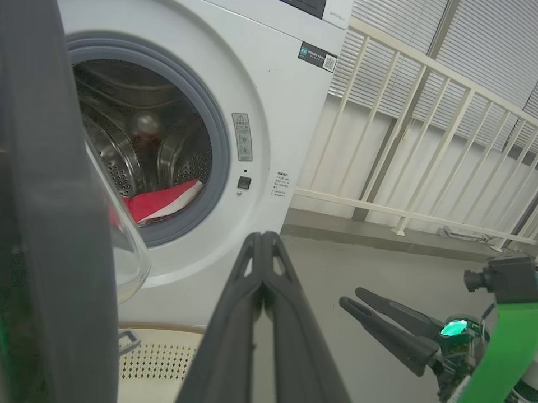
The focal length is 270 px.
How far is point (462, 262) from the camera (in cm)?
173.4
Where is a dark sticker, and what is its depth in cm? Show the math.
Pixel: (317, 56)
Edge pixels: (300, 49), (335, 64)
Span in pixels = sqrt((335 - 300)**2 + (64 - 49)**2) = 38 px
Real span ~ 6.2 cm
Depth = focal length * real span / span in pixels = 270 * 6.2 / 38 = 44.1 cm
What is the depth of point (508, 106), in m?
1.692
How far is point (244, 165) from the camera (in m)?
0.478
